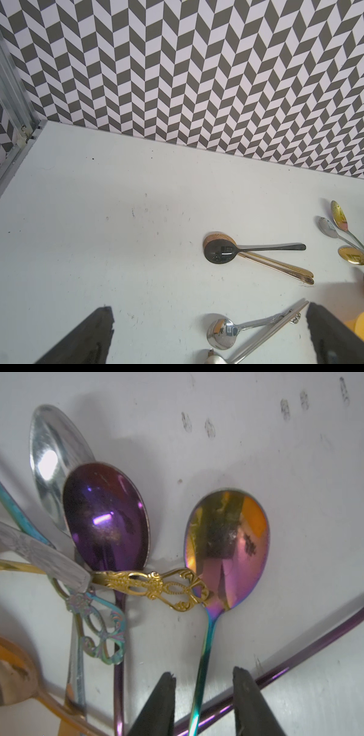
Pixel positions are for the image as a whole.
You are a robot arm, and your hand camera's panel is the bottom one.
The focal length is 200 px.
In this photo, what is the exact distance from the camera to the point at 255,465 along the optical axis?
109 mm

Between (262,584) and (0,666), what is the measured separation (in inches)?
5.42

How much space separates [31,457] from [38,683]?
0.107 m

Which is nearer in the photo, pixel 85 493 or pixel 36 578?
pixel 85 493

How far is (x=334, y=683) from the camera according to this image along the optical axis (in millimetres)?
103

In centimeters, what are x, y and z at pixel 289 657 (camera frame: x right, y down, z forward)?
(5.7, 5.1, 10.5)

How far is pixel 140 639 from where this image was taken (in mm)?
110

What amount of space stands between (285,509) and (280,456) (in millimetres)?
26

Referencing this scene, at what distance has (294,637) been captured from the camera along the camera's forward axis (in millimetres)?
105

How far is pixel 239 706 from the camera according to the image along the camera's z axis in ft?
0.256

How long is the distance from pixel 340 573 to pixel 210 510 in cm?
7.5

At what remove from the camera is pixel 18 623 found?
11.4 cm

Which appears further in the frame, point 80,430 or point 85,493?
point 80,430

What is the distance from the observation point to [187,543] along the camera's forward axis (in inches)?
3.96

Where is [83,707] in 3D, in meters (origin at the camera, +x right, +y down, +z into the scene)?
(-0.054, 0.079, 0.111)

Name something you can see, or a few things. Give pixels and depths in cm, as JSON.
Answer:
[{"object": "rainbow-tinted metal spoon", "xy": [228, 548], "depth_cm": 9.6}, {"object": "silver spoon", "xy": [49, 460], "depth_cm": 9.9}, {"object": "pierced ornate handle", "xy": [153, 583], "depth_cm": 10.3}]

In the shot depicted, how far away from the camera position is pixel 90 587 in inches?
4.01
